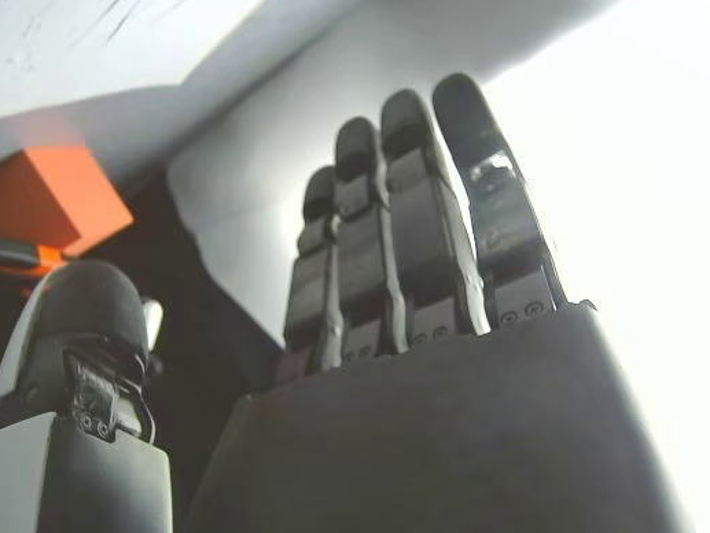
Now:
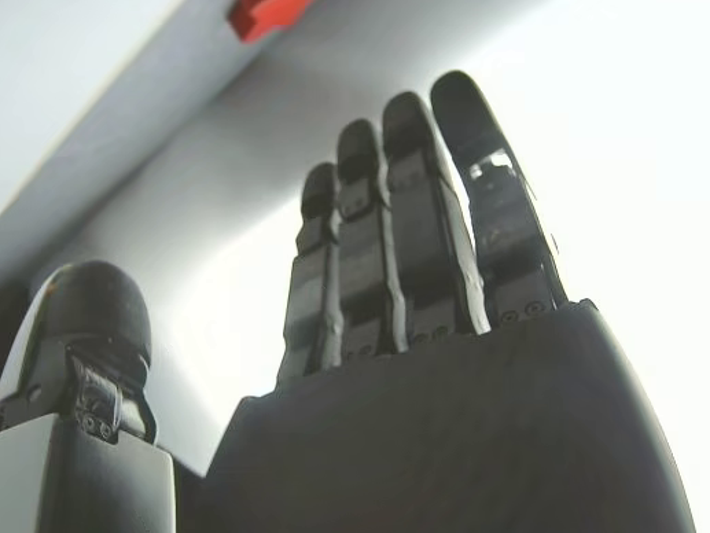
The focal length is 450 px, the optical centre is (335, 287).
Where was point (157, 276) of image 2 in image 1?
[293, 171]
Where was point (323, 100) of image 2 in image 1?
out of view
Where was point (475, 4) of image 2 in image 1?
out of view
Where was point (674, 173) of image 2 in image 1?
out of view
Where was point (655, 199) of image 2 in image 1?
out of view
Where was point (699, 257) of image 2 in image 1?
out of view
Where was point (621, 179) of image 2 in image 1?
out of view
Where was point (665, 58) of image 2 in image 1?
out of view
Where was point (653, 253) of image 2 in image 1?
out of view
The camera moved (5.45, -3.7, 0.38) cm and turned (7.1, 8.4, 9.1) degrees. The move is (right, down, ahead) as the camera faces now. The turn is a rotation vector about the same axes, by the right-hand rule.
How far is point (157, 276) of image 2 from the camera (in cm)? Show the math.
Same point in image 1: (293, 171)
Lens distortion: small
With the camera's turn undone = (293, 171) rotated by (-7.1, -8.4, -9.1) degrees = (213, 240)
Shift in x = 213 - 157 = 56 px
Pixels from centre = 213 - 335 = -122 px
Depth = (focal length · move right - pixels from centre · move ahead) / shift = (450 · 5.45 - (-122) · 0.38) / 56 = (2452.5 - (-46.36)) / 56 = 2498.86 / 56 = 44.6 cm
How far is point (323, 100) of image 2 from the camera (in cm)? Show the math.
Same point in image 1: out of view, so can't triangulate
Depth ≈ 34.2 cm
